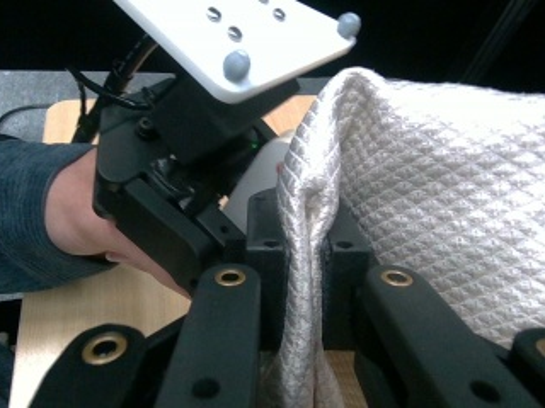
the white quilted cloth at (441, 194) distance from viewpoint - 8.8 centimetres
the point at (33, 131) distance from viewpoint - 116.2 centimetres
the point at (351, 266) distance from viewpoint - 7.8 centimetres
